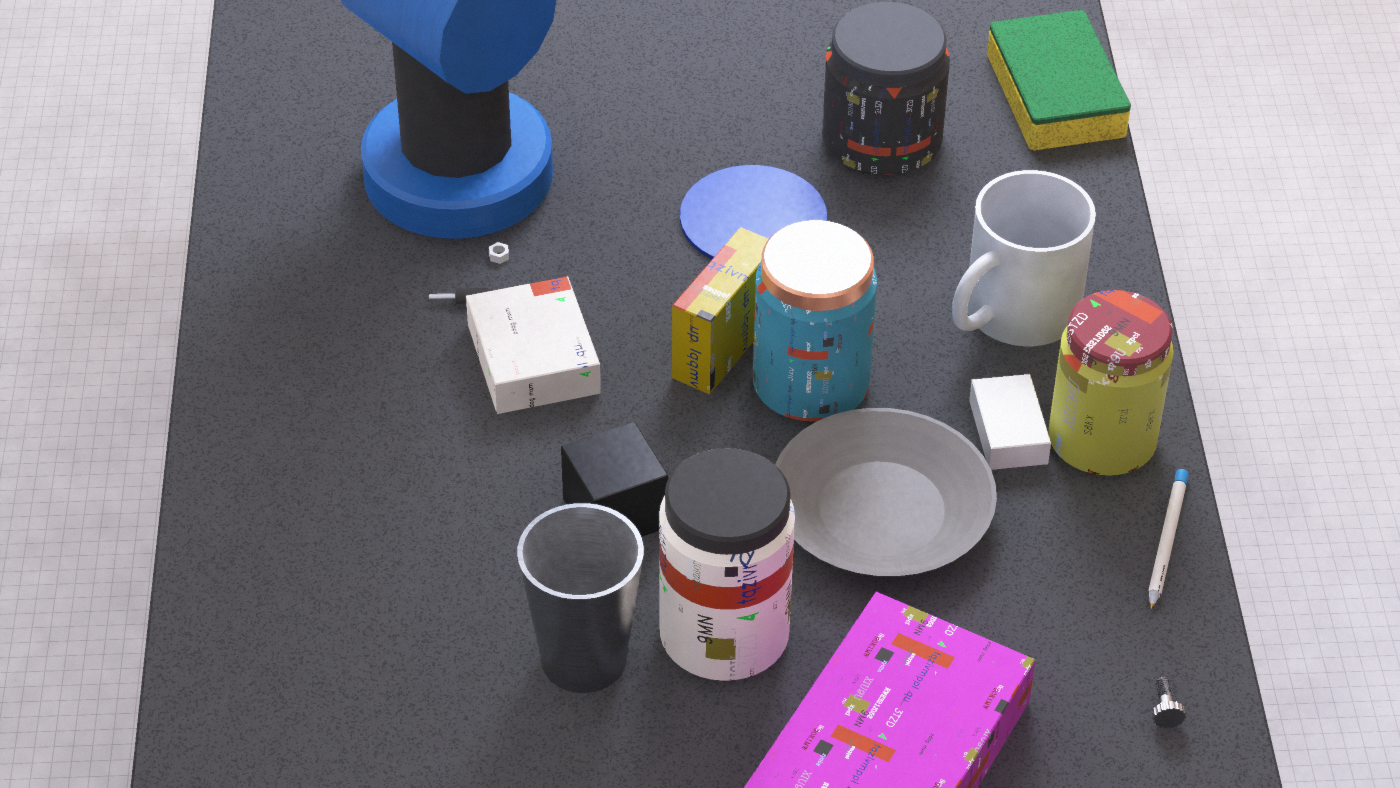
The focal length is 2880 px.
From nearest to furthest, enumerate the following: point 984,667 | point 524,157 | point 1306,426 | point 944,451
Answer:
point 984,667
point 944,451
point 524,157
point 1306,426

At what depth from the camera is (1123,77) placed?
306.0 cm

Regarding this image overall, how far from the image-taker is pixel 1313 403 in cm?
273.1

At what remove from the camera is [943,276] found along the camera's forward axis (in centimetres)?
195.3

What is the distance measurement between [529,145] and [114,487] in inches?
32.27

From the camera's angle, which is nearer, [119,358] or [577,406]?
[577,406]

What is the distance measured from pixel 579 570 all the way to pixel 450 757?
0.134m

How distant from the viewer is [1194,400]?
8.966 ft

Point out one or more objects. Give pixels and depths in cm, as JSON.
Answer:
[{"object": "coaster", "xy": [746, 205], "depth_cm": 199.5}]

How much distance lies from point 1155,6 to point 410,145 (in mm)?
1395

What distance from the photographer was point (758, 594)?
165.4 cm

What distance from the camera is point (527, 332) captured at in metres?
1.872

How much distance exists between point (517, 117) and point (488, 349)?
0.728 feet

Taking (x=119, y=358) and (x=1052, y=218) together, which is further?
(x=119, y=358)

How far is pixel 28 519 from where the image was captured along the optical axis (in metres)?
2.616

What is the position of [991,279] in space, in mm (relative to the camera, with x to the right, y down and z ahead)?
(190, -75, 1879)

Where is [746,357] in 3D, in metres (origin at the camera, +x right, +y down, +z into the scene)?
(0.031, -0.024, 1.899)

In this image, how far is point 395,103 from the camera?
2.019 meters
